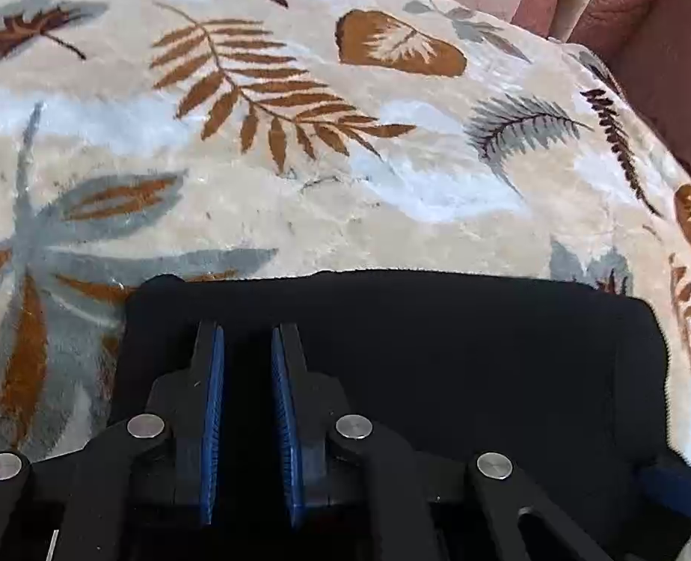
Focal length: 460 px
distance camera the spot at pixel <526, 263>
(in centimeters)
about 22.9 centimeters
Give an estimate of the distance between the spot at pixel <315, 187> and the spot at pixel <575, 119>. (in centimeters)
about 35.0 centimeters
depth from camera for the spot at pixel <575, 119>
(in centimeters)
about 41.2 centimeters
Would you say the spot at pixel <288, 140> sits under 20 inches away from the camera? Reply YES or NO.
YES
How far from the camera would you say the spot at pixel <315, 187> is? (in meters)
about 0.205 meters
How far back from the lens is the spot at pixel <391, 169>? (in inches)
about 9.2 inches
